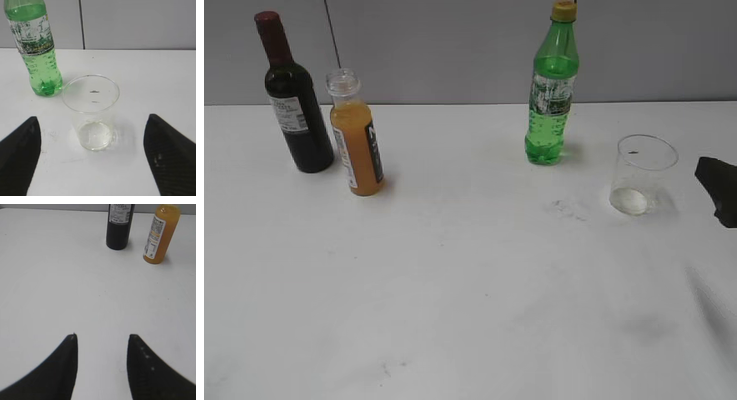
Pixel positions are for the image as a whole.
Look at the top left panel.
Identify the one closer to the camera: pixel (91, 95) or pixel (70, 38). Tell me briefly.
Answer:
Pixel (91, 95), I think.
Tell me the distance from the viewpoint to pixel (64, 130). Tell me briefly.
Answer:
Roughly 32.4 centimetres.
delta depth pixel (14, 75) vs pixel (92, 163)? Tell me briefly.
Answer:
by 15.7 centimetres
Please estimate how far pixel (142, 181) lies from pixel (64, 130). Tell me briefly.
Answer:
They're about 13.8 centimetres apart.
Is pixel (142, 181) nearer than 10 centimetres to the camera or not? Write 1 for yes and 0 for no.
Answer:
0
Give the 3D distance separating pixel (14, 75) and pixel (70, 38). Tell me briefly.
Answer:
It comes to 16.1 centimetres.
How far off is pixel (59, 14) from whoever took this picture? Tell me briefly.
Answer:
Around 45.2 centimetres.
